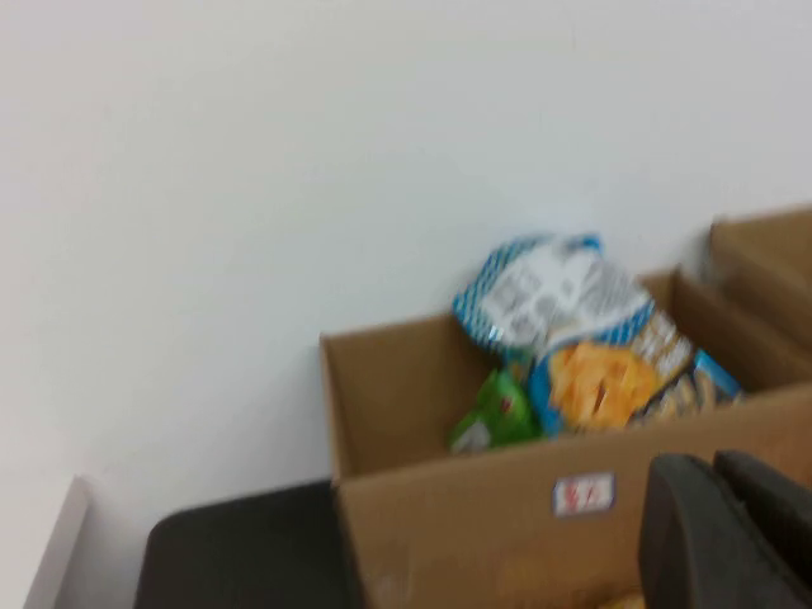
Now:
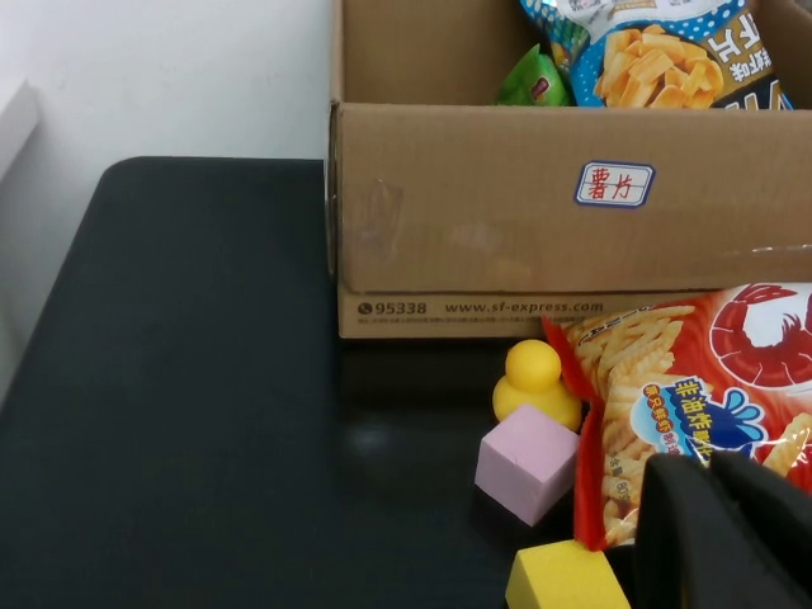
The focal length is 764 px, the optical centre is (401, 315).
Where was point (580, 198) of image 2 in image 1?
[558, 513]
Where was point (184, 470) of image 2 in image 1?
out of view
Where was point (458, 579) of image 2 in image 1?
out of view
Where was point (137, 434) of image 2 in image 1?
out of view
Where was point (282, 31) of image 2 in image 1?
[285, 388]
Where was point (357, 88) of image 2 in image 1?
[355, 419]
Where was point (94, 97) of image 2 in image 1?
[134, 475]
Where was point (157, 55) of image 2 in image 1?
[184, 430]
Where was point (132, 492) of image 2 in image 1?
out of view
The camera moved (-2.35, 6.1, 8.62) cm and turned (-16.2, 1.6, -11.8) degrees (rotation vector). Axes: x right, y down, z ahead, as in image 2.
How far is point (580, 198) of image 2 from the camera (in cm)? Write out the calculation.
In image 1: (558, 513)
Lens distortion: small
Without the rotation = (558, 513) rotated by (16.2, -1.6, 11.8) degrees = (510, 318)
Parallax in y = 318 - 198 = 120 px
Pixels from centre = 318 - 315 = 3 px
Depth = (focal length · move down - pixels from centre · move ahead) / parallax = (764 · 6.1 - 3 · 8.62) / 120 = (4660.4 - 25.86) / 120 = 4634.54 / 120 = 38.6 cm
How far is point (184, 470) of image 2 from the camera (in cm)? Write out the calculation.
In image 1: out of view, so can't triangulate
Depth ≈ 38.2 cm
